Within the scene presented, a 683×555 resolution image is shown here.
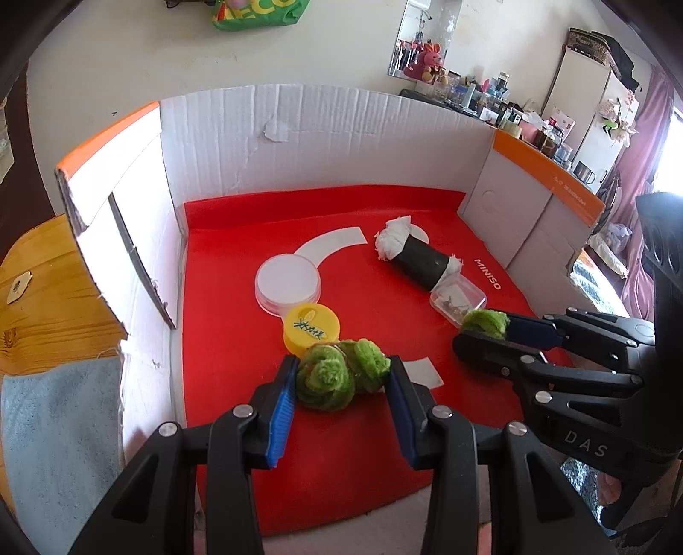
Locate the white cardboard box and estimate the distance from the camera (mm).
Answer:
(299, 128), 150 mm

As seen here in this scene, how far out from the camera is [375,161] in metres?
0.186

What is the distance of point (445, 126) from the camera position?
0.172m

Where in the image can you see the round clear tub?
[288, 282]

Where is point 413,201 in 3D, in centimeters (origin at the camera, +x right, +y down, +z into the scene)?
(6.7, -8.7, 22.4)

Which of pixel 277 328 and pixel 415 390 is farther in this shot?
pixel 277 328

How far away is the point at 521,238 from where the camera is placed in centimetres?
18.5

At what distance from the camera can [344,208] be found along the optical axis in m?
0.208

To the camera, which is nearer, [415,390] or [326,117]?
[415,390]

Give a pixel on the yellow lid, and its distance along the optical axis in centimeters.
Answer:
(312,328), 13.0 centimeters

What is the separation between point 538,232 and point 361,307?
0.540 ft

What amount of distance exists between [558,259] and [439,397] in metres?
0.149

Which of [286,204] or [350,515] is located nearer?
[350,515]

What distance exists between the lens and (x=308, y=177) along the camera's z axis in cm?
18.0

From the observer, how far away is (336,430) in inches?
4.31

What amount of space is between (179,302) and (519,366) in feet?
0.615

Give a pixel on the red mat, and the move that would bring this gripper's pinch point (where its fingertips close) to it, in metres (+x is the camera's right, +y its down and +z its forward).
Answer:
[239, 265], offset (-0.067, -0.055, 0.033)

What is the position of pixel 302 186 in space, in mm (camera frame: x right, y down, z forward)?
(-30, -82, 184)

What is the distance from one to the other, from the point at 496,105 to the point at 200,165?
1.415m

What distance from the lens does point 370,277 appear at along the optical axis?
0.174 meters

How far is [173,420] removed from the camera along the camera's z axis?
9.6cm
